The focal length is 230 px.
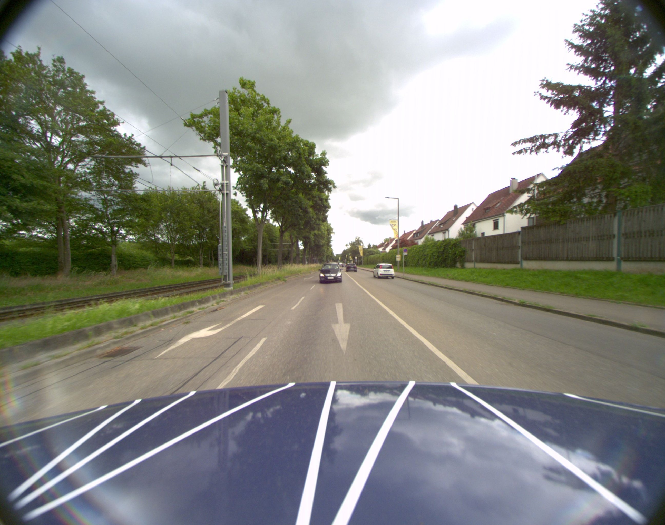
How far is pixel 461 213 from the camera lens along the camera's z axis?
4682cm

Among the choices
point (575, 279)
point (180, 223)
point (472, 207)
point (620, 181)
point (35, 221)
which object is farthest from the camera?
point (472, 207)

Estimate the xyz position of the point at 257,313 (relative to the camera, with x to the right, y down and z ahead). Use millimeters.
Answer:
(-2672, 1691, 8208)

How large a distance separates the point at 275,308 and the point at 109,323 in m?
4.66

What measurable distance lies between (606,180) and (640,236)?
304 centimetres

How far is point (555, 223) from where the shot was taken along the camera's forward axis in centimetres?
1263

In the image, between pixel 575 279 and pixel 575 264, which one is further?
pixel 575 264

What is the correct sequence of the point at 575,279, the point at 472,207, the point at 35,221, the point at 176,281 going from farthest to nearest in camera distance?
1. the point at 472,207
2. the point at 176,281
3. the point at 35,221
4. the point at 575,279

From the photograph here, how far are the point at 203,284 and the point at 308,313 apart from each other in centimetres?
1982

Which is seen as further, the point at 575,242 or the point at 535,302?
the point at 575,242

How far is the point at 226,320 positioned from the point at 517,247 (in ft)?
56.6

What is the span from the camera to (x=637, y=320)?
6.21 meters

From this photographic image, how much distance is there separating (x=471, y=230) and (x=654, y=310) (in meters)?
32.4

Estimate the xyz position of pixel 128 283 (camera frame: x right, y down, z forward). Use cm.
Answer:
(-1596, 142, 1817)

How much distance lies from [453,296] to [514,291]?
3117mm

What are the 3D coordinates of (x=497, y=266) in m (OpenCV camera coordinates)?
(11.94, 0.12, 17.08)

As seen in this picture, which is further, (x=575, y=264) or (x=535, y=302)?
(x=575, y=264)

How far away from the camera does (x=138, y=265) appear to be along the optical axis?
23.7 meters

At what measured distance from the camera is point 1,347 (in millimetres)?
3853

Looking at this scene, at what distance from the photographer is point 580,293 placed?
9.14 metres

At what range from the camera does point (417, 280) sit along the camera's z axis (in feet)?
69.6

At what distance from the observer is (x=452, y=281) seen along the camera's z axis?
18.3 metres

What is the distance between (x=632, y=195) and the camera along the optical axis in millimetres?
9233
